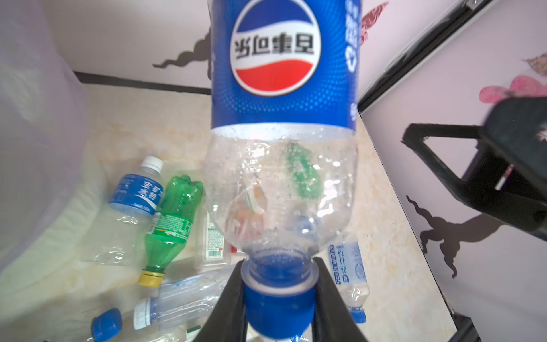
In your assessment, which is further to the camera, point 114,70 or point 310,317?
point 114,70

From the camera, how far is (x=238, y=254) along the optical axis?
1.157 feet

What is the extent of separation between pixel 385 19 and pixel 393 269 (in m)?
0.64

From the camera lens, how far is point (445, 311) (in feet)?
1.76

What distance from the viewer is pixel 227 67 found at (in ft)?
0.24

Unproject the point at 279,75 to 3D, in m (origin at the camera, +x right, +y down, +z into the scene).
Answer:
(0.001, -0.028, 0.066)

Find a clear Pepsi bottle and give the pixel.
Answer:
[284, 89]

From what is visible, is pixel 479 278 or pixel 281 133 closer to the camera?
pixel 281 133

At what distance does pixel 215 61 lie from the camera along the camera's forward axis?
79 mm

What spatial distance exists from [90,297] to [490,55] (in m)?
0.95

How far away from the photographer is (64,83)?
0.14 meters

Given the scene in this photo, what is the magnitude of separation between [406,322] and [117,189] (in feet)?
2.21

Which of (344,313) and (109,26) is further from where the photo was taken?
(109,26)

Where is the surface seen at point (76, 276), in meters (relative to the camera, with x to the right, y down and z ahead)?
(-0.286, 0.152, 0.273)

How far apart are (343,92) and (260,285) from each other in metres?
0.07

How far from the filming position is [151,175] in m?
0.32

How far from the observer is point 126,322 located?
0.900ft

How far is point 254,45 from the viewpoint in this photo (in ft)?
0.22
